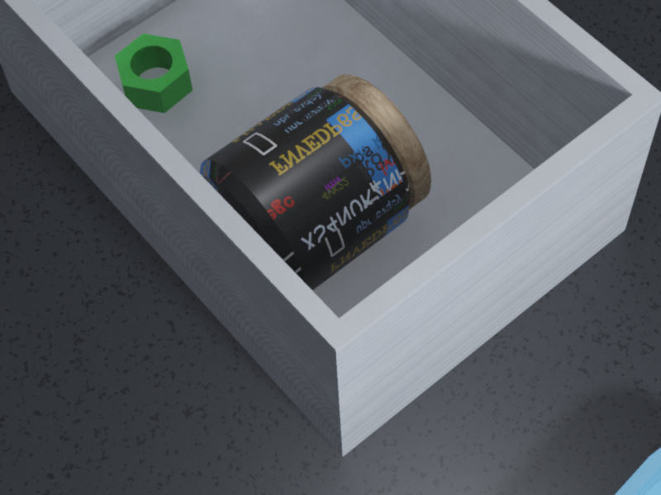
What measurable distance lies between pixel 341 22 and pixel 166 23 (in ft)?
0.345

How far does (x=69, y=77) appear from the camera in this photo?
2.144 feet

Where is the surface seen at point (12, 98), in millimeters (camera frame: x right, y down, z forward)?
(-185, -87, 786)

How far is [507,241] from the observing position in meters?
0.614

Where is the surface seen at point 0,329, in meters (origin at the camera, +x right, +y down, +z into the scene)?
(-0.174, 0.043, 0.709)

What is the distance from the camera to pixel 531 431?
2.200 feet

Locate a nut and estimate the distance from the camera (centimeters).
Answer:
(151,58), 78.2 centimeters

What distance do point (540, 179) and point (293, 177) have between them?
0.395 feet

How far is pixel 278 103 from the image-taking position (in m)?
0.774

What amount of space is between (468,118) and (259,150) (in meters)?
0.159

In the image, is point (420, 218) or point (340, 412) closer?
point (340, 412)

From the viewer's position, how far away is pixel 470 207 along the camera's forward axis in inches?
28.92

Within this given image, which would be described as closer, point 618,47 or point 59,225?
point 59,225

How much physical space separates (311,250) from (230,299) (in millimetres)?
47

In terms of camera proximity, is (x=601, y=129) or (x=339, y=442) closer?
(x=601, y=129)

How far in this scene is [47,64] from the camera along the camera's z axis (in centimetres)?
67.5

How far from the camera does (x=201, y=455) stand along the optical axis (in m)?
0.669

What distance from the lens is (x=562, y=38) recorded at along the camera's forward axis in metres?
0.645
